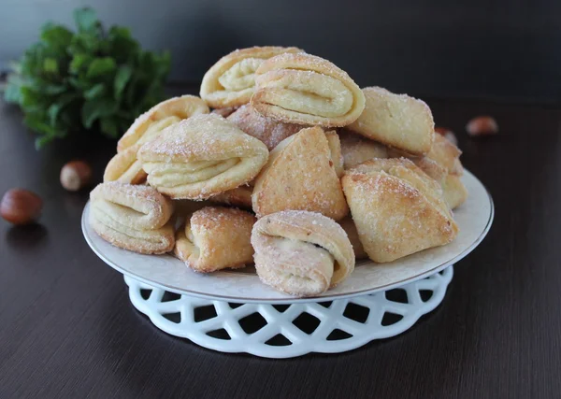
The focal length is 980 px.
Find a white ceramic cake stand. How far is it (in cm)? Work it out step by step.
Position in the image: (287, 317)
Edges: (138, 308), (450, 280)
Apparent size = √((450 − 138)² + (308 − 280)²) = 313 px
Real size ≈ 18.1 cm
Distance = focal length × real size / apparent size = 980 × 18.1 / 313 = 56.7 cm
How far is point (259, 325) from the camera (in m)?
0.574
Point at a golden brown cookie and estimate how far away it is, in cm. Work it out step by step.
Position in the image: (202, 158)
Edges: (142, 164), (267, 150)
Apparent size = √((267 − 142)² + (164 − 150)²) = 126 px
Real size ≈ 7.3 cm
Distance = focal length × real size / apparent size = 980 × 7.3 / 126 = 56.8 cm
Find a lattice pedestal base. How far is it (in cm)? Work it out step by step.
Position in the image: (290, 320)
Edges: (141, 311), (441, 300)
Apparent size = √((441 − 141)² + (311 − 300)²) = 300 px
Real size ≈ 17.6 cm
Distance = focal length × real size / apparent size = 980 × 17.6 / 300 = 57.5 cm
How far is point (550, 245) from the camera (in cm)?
67.1
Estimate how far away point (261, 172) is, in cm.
57.0
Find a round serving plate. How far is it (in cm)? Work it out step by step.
Position in the image: (265, 294)
Edges: (107, 263), (481, 241)
Apparent size = √((481 − 107)² + (263 − 241)²) = 375 px
Real size ≈ 21.0 cm
Distance = focal length × real size / apparent size = 980 × 21.0 / 375 = 54.9 cm
